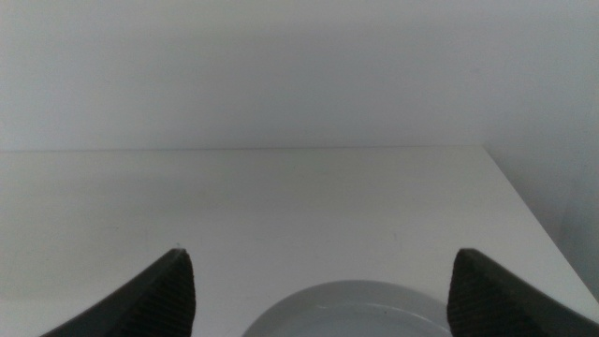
| farther item, the spot at pixel x=511, y=151 vs the grey bowl near x=343, y=314 | The spot at pixel x=511, y=151 |
| straight-line distance the grey bowl near x=343, y=314 to the spot at pixel x=214, y=138 | 39.7cm |
| the spot at pixel x=534, y=65 range from camera | 58.5cm |
| depth order the spot at pixel x=200, y=247 vs the spot at pixel x=214, y=138 - farther | The spot at pixel x=214, y=138 |
